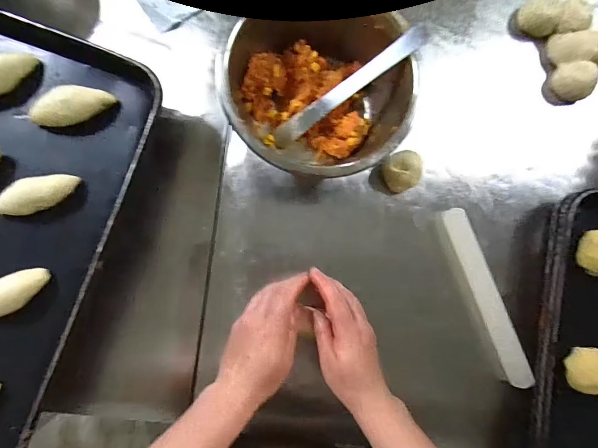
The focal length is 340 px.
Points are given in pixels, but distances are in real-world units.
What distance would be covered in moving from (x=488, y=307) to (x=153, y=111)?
1.468 ft

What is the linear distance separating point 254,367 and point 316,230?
17.8 cm

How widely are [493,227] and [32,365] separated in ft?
1.801

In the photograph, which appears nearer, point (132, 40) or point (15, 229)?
point (15, 229)

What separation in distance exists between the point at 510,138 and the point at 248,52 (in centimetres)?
42.1

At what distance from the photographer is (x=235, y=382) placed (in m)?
0.335

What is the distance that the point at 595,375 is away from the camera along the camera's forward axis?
399 millimetres

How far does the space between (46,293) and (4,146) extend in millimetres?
167

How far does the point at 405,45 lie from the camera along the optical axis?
354mm

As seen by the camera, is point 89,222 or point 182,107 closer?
point 89,222

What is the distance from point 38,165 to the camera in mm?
370

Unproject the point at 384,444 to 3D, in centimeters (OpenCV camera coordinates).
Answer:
(7.9, 20.5, 32.1)

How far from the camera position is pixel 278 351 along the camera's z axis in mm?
344

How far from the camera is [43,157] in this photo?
0.372 meters

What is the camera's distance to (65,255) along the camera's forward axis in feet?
1.196

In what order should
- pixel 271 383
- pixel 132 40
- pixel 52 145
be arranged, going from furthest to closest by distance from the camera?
1. pixel 132 40
2. pixel 52 145
3. pixel 271 383

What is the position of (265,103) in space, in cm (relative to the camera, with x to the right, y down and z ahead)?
(-4.1, -14.5, 41.0)

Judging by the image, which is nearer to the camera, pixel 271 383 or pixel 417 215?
pixel 271 383

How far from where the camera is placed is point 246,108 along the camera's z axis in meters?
0.412

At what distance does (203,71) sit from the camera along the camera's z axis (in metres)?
0.434

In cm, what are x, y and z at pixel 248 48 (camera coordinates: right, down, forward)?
(-5.8, -20.2, 39.3)

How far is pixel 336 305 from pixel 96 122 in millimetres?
333

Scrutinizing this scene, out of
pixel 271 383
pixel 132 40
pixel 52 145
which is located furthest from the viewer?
pixel 132 40
